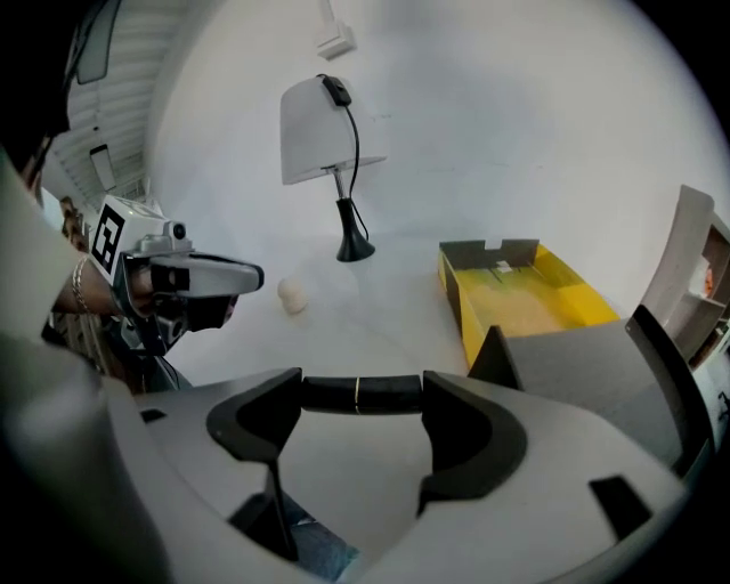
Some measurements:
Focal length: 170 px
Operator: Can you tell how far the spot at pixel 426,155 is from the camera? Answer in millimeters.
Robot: 341 mm
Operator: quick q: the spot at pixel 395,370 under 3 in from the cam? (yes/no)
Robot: no
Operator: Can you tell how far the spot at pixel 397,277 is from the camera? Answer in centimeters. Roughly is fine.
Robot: 31 cm
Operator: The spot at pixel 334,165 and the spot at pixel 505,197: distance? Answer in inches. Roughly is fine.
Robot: 16 in
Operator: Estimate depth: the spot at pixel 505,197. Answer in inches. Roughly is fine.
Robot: 12 in
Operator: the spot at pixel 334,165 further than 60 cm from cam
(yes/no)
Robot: no
